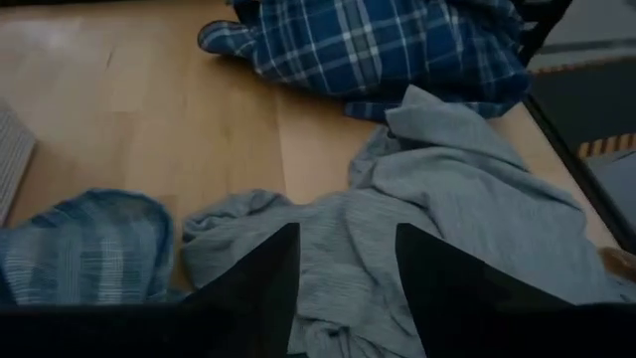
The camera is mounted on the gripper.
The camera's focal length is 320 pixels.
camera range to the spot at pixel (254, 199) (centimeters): 22
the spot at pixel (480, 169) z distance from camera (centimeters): 21
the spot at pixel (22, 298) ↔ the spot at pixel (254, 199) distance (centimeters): 13
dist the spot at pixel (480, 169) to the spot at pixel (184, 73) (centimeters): 30
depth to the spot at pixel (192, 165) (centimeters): 27
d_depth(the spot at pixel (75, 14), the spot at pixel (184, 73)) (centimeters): 5
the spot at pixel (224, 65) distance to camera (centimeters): 34
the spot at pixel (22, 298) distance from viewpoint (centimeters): 14
